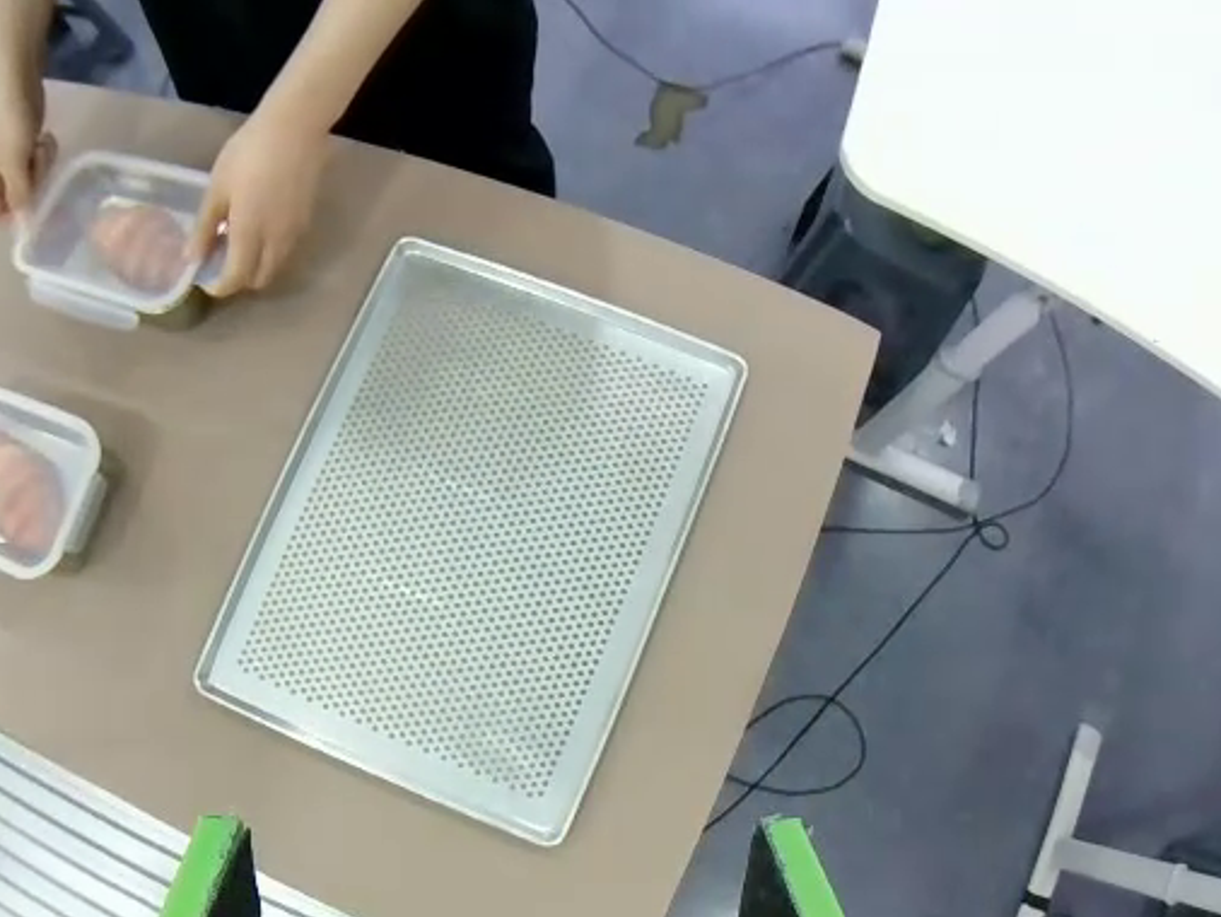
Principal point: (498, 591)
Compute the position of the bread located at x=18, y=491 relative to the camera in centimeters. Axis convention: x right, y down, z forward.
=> (-40.3, -8.3, 65.6)
